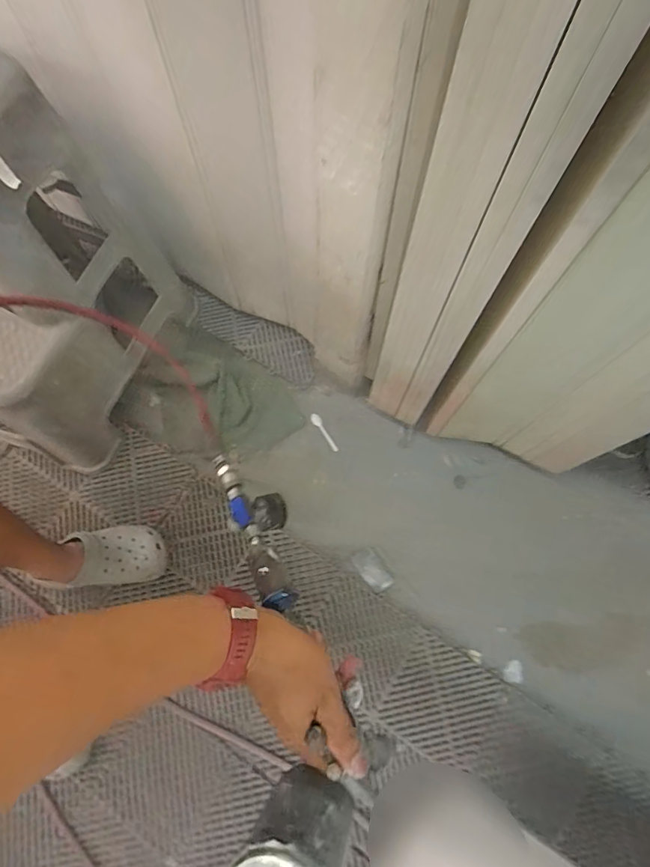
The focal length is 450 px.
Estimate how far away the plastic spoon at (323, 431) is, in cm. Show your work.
Edges: (311, 414), (338, 451)
Real size across the view ≈ 11.3 cm
Size in pixels = √((338 − 311)² + (451 − 414)²) = 46 px
Distance = focal length × real size / size in pixels = 450 × 11.3 / 46 = 110.5 cm
